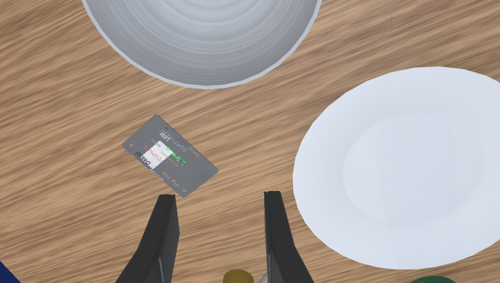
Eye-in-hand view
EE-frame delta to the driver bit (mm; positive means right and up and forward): (28, -315, 306)
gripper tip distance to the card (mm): 353
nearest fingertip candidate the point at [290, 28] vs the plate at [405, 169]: point at [290, 28]
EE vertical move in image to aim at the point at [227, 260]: down
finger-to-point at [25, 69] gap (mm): 378
